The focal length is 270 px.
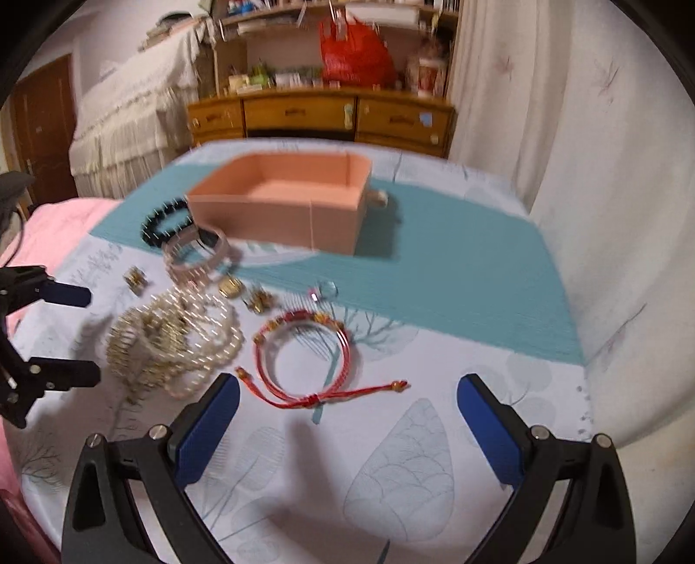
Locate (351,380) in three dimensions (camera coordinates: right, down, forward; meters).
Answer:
(0.001, 0.049, 0.154)

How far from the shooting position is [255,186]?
0.307 metres

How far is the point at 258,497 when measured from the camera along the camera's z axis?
105 millimetres

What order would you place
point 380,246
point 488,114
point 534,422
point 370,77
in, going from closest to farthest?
point 534,422
point 380,246
point 488,114
point 370,77

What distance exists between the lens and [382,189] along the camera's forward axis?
12.38 inches

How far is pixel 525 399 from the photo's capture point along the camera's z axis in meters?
0.144

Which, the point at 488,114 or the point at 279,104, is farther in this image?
the point at 279,104

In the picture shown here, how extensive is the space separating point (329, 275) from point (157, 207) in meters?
0.292

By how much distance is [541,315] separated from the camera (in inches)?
7.59

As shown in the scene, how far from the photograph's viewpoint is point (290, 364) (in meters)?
0.159

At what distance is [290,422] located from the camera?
135 millimetres

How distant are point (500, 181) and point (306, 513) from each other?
1.700ft

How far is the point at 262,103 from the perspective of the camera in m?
0.820

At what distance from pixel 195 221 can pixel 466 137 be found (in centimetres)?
63.8

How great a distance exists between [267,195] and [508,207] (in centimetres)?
33.2

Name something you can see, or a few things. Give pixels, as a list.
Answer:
- white curtain (587, 174)
- red cord bracelet (304, 352)
- pink blanket (57, 226)

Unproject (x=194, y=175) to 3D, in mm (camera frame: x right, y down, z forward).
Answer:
(-259, -208, 355)

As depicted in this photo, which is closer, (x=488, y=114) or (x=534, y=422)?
(x=534, y=422)
